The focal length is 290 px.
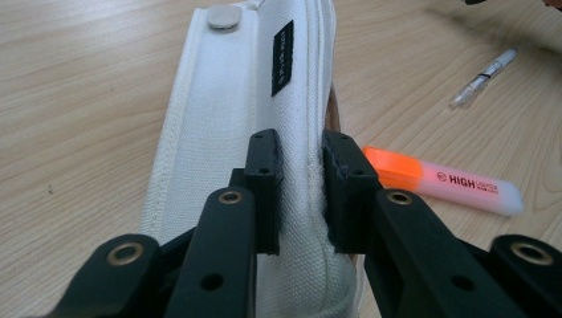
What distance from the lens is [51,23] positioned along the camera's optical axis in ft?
0.723

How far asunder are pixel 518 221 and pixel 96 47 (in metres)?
0.343

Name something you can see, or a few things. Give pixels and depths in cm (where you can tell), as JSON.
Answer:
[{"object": "orange highlighter", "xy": [444, 182], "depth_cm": 20.0}, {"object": "clear pen", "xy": [484, 76]}, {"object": "white fabric pencil case", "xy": [225, 100], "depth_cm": 19.8}]

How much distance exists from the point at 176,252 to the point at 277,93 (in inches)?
3.34

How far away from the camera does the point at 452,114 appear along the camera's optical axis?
256 millimetres

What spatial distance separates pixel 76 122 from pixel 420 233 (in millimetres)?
206

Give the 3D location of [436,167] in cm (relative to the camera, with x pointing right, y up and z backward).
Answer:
(11.2, -0.6, -20.6)

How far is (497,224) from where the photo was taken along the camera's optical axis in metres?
0.206

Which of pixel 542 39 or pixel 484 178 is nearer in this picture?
pixel 484 178

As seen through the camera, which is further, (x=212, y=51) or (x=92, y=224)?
(x=212, y=51)

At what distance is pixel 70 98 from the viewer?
0.191m

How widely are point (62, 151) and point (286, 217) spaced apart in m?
0.156

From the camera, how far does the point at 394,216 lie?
6.8cm

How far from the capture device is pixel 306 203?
0.096 m

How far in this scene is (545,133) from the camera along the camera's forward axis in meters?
0.268

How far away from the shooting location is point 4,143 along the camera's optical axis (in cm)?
16.9

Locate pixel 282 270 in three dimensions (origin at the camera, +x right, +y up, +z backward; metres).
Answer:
(0.001, -0.037, -0.095)

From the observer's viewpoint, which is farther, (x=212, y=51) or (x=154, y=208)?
(x=212, y=51)
